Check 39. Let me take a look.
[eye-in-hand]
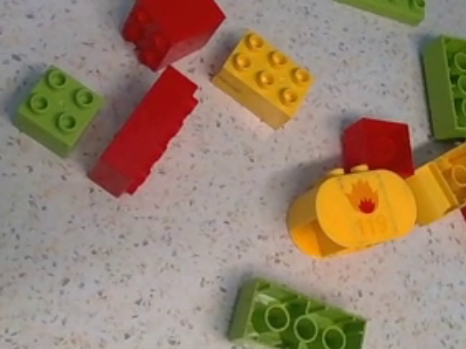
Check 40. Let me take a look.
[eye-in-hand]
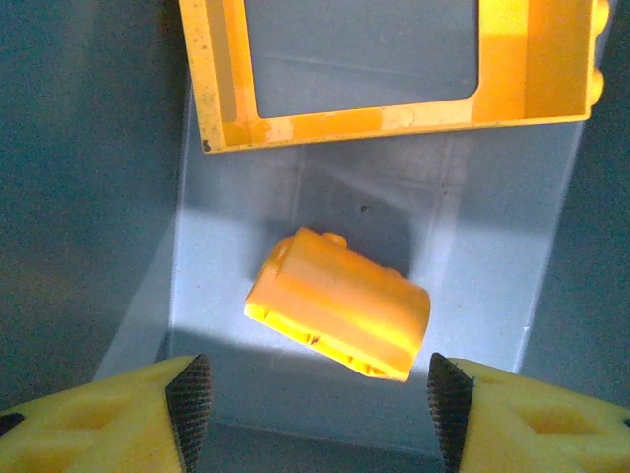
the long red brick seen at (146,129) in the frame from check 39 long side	70 millimetres.
